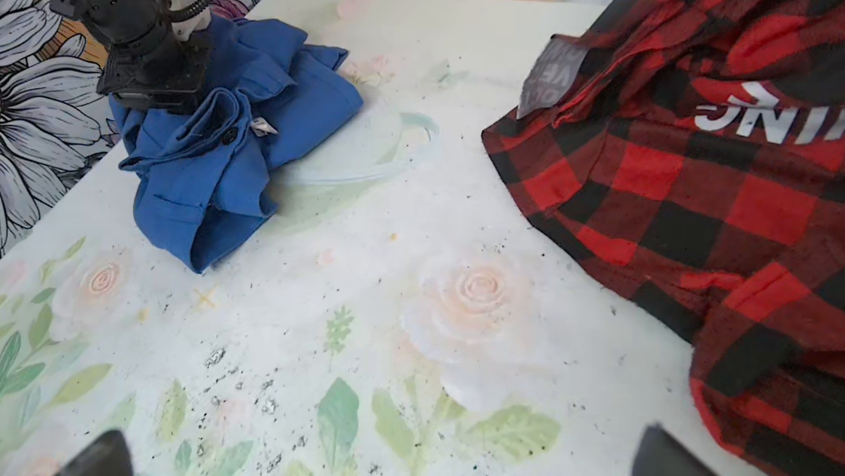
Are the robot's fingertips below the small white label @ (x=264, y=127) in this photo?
Yes.
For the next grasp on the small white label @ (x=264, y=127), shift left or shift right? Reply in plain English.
Measured against the claw, the small white label @ (x=264, y=127) lies left.
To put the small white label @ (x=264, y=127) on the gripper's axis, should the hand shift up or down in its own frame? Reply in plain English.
In the gripper frame, the vertical direction toward the small white label @ (x=264, y=127) is down.
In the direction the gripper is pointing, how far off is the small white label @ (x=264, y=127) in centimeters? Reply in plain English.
The approach-axis offset between the TCP and the small white label @ (x=264, y=127) is 40.9 cm.
